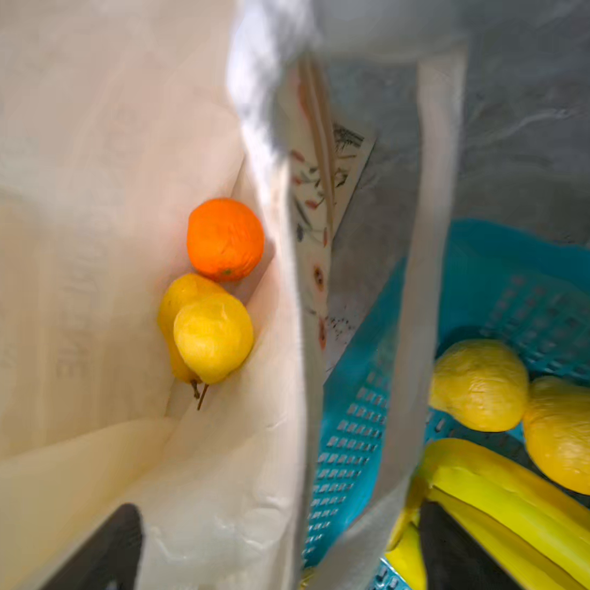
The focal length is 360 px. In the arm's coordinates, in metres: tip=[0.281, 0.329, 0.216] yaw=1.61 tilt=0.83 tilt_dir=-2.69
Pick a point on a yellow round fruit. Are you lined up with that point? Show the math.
Yellow round fruit: at (589, 443)
Where the gripper would land if lowered straight down: (380, 457)
Gap right in the picture ≈ 0.115 m
Gap up in the picture ≈ 0.013 m
Picture right, in the arm's axes = (cos(yaw), sin(yaw)) = (cos(1.61), sin(1.61)) = (-0.039, 0.999)
Picture up, in the arm's axes = (-sin(yaw), cos(yaw)) = (-0.999, -0.039)
Move = gap right · picture right + gap up · picture up = 0.115 · (-0.039, 0.999) + 0.013 · (-0.999, -0.039) = (-0.017, 0.114) m
Goal = tip + move = (0.281, 0.329) + (-0.017, 0.114) = (0.264, 0.443) m
Length of the move = √((-0.017)² + 0.114²) = 0.115 m
Lined up (within 0.02 m)? 0.115 ≥ 0.02, so no
